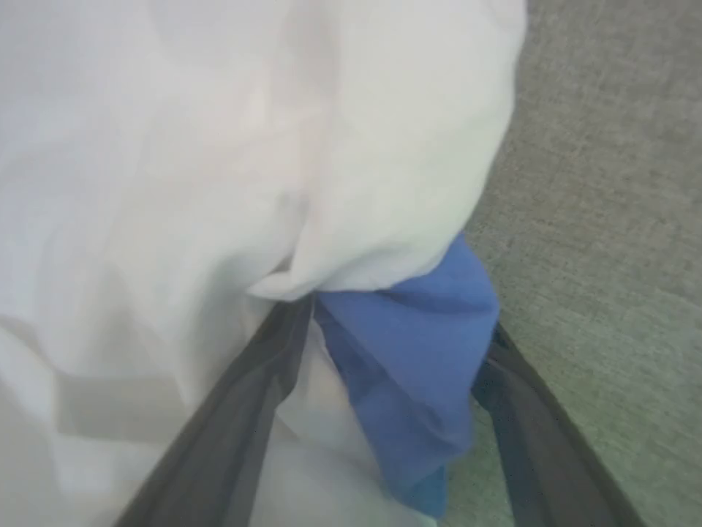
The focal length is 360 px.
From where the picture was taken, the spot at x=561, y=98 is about 3.1 in away.
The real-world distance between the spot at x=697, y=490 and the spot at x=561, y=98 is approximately 3.7 in.
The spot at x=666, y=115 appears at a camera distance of 2.8 in.
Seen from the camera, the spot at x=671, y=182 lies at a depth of 2.8 in.
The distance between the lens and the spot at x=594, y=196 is 3.0 in.
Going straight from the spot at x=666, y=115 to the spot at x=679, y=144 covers 0.3 in.
